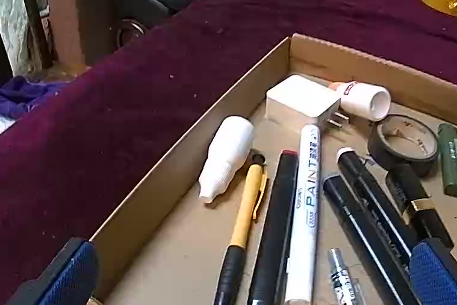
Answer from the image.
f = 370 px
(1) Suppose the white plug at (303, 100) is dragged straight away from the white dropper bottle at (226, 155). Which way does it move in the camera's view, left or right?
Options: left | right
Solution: right
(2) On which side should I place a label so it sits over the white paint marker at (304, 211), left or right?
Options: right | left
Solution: right
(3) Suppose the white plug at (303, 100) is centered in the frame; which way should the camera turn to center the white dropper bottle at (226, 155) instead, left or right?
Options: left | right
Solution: left
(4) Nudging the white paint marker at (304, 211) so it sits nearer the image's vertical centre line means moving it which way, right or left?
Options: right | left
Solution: left
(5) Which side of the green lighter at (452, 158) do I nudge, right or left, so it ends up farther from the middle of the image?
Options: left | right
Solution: left
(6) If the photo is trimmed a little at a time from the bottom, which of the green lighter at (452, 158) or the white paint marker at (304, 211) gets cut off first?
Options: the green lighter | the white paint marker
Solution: the white paint marker
